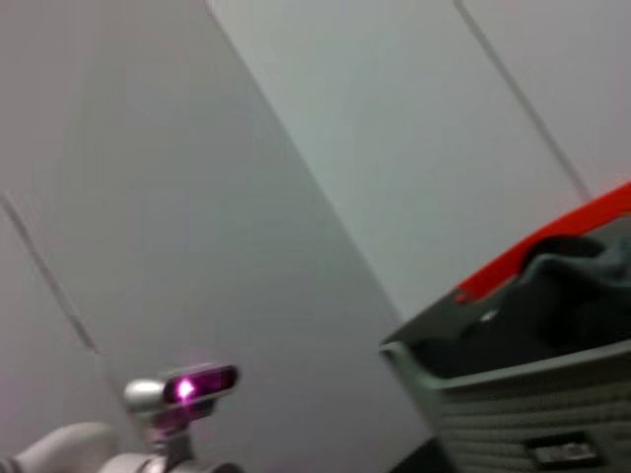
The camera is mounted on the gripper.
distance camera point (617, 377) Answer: I'd say 28.4 centimeters.
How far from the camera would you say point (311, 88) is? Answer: 86.2 centimeters.
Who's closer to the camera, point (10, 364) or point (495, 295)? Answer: Point (495, 295) sits closer.
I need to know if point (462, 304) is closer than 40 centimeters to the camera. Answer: no
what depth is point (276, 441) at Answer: I'd say 79.7 centimeters.
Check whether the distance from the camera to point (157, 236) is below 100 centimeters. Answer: yes
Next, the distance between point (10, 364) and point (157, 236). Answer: It comes to 23.6 centimeters.
